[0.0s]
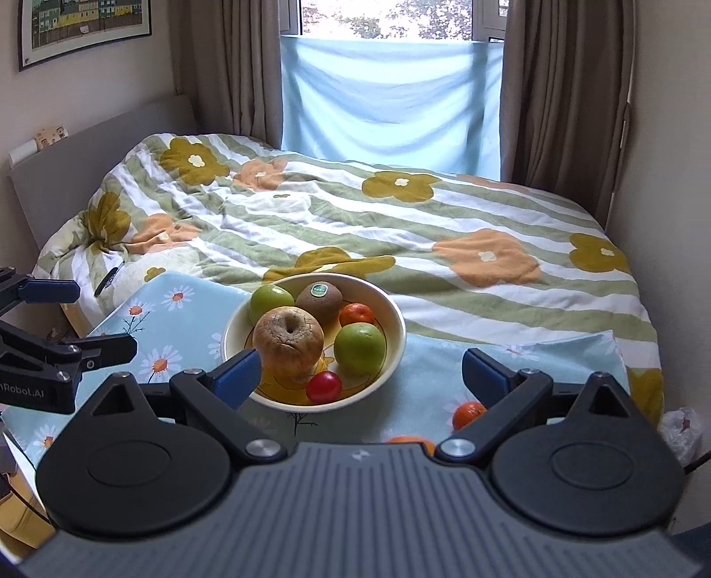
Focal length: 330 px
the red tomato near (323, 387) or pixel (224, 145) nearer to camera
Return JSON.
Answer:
{"answer": "red tomato near (323, 387)"}
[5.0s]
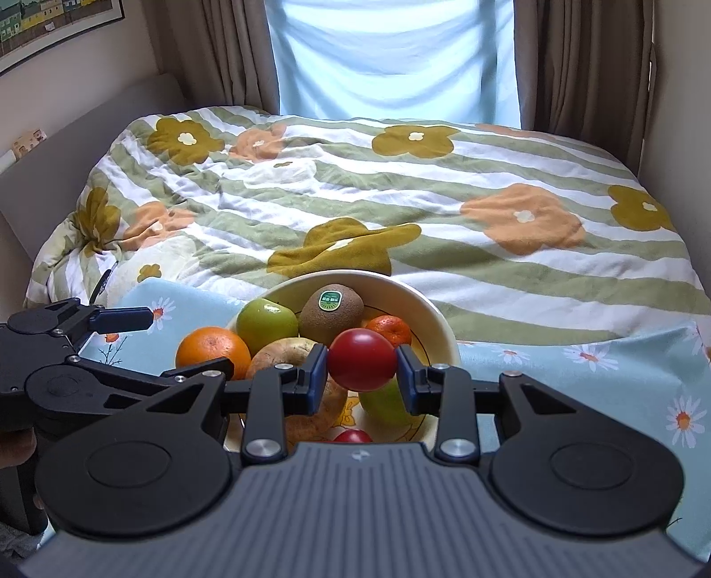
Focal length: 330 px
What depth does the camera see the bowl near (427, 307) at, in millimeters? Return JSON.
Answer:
{"answer_mm": 266}
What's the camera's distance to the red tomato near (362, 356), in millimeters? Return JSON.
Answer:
{"answer_mm": 133}
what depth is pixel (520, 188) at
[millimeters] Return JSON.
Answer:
{"answer_mm": 743}
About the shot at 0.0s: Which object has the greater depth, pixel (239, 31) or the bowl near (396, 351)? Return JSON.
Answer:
{"answer": "pixel (239, 31)"}
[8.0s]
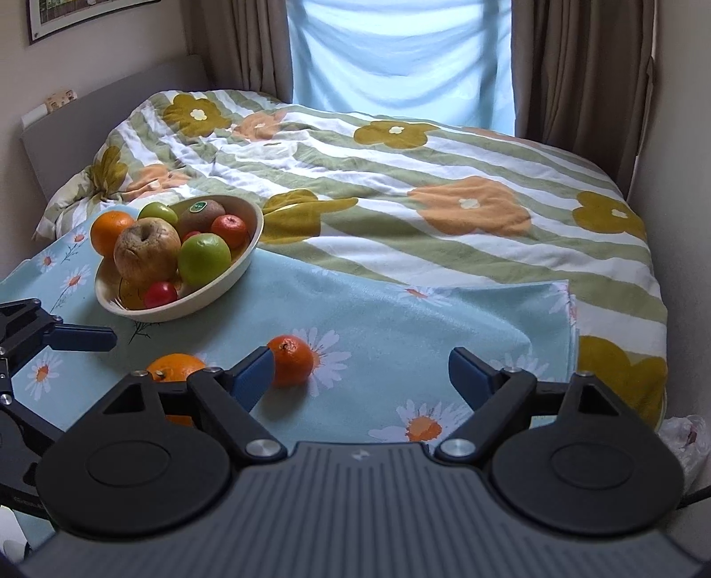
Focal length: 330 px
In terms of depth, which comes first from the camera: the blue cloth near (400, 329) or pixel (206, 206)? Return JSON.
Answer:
{"answer": "blue cloth near (400, 329)"}
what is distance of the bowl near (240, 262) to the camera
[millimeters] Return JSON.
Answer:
{"answer_mm": 273}
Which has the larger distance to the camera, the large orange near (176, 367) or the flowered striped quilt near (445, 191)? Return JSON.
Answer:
{"answer": "flowered striped quilt"}
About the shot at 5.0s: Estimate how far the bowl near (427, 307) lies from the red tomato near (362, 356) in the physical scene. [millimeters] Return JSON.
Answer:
{"answer_mm": 144}
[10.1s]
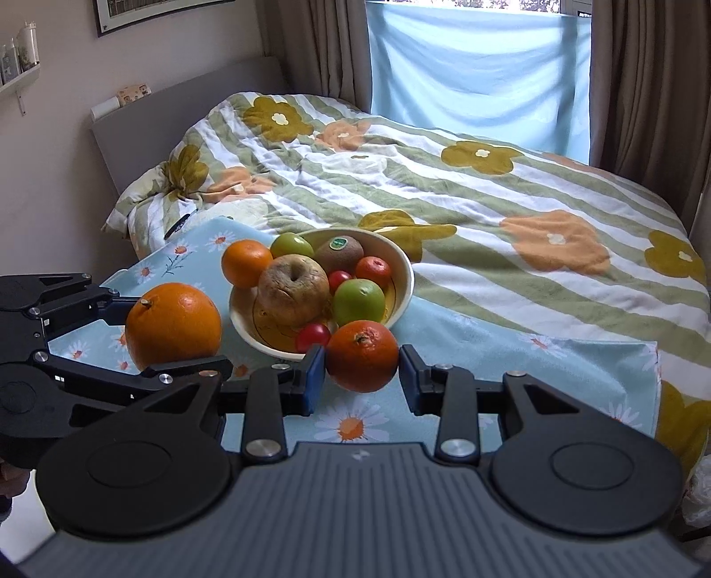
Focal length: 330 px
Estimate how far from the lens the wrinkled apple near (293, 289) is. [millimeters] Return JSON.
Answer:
{"answer_mm": 308}
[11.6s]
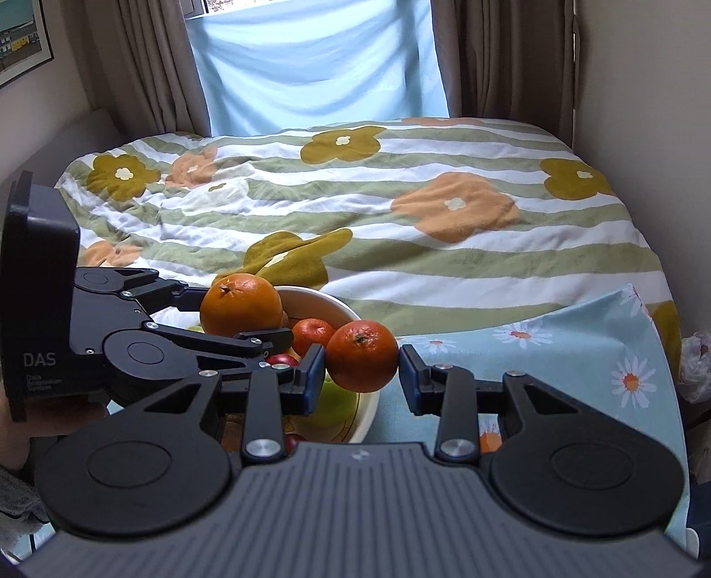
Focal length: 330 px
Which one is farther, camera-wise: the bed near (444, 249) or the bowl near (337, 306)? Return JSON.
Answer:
{"answer": "bed"}
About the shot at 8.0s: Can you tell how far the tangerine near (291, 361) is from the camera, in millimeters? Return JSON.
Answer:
{"answer_mm": 209}
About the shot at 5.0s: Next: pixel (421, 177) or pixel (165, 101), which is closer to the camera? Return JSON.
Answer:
{"answer": "pixel (421, 177)"}
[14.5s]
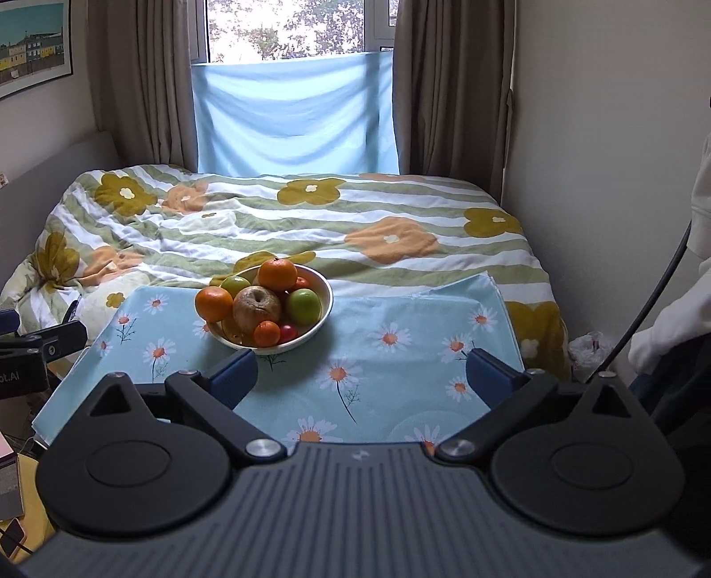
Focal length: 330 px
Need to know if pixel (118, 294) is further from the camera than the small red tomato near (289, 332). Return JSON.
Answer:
{"answer": true}
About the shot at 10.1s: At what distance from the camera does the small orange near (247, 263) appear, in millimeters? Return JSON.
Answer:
{"answer_mm": 337}
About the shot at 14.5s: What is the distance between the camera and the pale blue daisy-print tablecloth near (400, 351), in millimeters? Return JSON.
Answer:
{"answer_mm": 460}
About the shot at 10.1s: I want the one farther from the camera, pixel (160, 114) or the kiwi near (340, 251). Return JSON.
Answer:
{"answer": "pixel (160, 114)"}
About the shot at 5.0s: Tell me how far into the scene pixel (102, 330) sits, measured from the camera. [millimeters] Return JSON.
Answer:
{"answer_mm": 181}
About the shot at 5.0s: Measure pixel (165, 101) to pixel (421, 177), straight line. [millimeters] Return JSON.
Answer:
{"answer_mm": 1336}
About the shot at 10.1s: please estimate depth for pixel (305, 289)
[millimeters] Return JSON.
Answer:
{"answer_mm": 312}
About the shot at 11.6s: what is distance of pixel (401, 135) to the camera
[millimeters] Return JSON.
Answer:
{"answer_mm": 990}
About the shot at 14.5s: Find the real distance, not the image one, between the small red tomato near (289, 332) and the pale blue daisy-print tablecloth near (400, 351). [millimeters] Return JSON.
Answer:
{"answer_mm": 159}
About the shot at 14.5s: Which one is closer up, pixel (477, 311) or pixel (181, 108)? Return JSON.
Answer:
{"answer": "pixel (477, 311)"}
